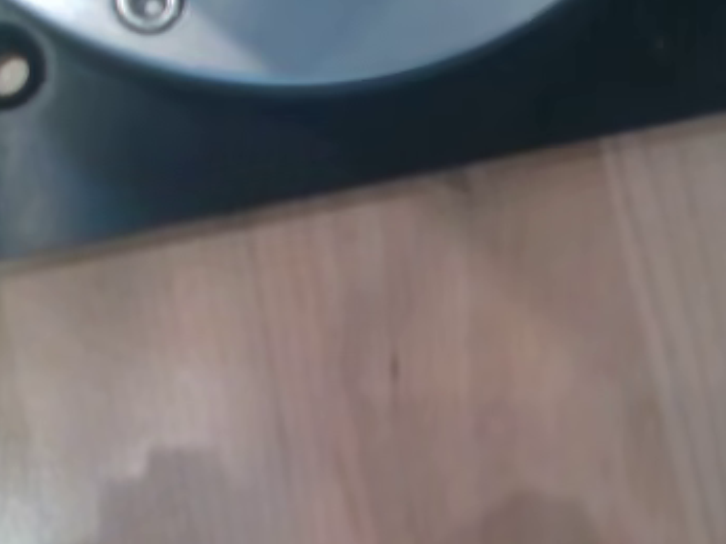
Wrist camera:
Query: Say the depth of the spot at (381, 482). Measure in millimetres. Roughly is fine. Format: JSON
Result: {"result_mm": 176}
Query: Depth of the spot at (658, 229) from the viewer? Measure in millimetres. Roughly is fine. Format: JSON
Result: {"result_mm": 176}
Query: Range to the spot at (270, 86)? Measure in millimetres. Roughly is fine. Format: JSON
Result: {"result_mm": 156}
